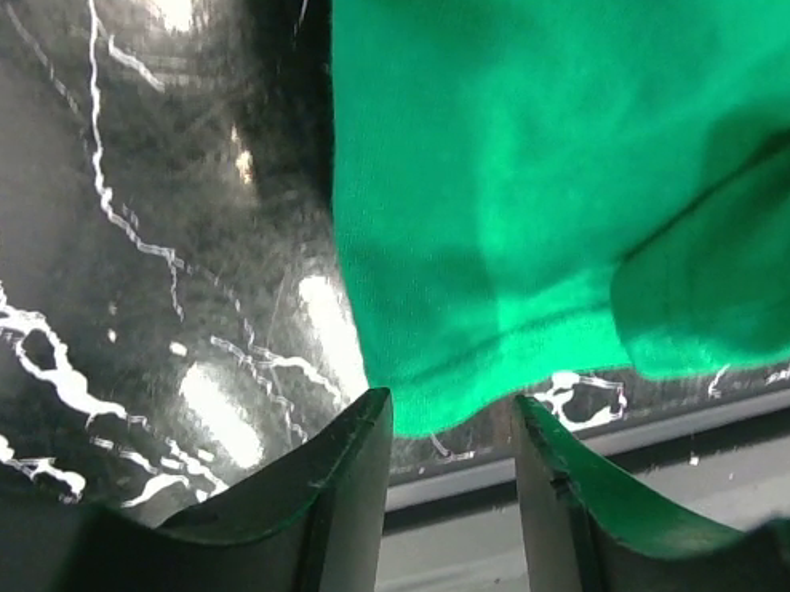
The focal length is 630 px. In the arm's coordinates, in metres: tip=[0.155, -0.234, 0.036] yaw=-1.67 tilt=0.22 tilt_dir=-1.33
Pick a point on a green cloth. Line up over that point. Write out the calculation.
Green cloth: at (614, 157)
Going straight down, the gripper lands at: (443, 378)
Error right in the picture ≈ 0.036 m
Error up in the picture ≈ 0.057 m
Picture right, in the arm's axes = (cos(yaw), sin(yaw)) = (cos(-1.67), sin(-1.67)) = (-0.099, -0.995)
Picture up, in the arm's axes = (-sin(yaw), cos(yaw)) = (0.995, -0.099)
Move = error right * picture right + error up * picture up = 0.036 * (-0.099, -0.995) + 0.057 * (0.995, -0.099) = (0.053, -0.041) m
Goal = tip + move = (0.155, -0.234) + (0.053, -0.041) = (0.208, -0.275) m
Distance to move = sqrt(0.053^2 + (-0.041)^2) = 0.067 m
Lined up already (within 0.02 m)? 0.067 >= 0.02, so no
